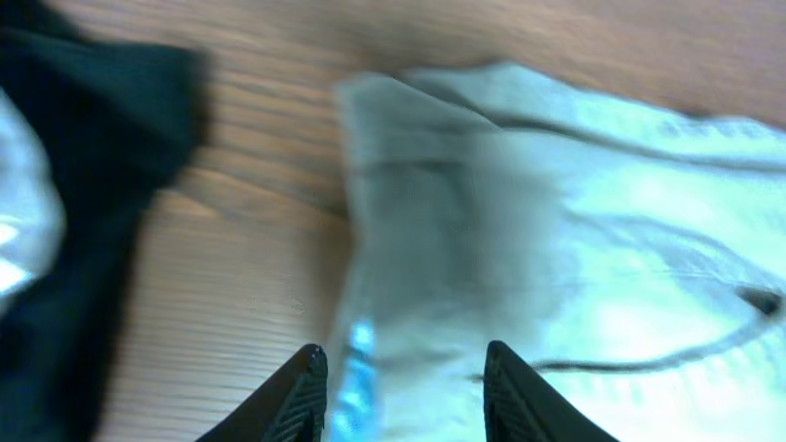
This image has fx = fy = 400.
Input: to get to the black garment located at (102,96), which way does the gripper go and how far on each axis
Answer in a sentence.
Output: The black garment is 4.4 in left, 1.9 in up and 3.4 in forward.
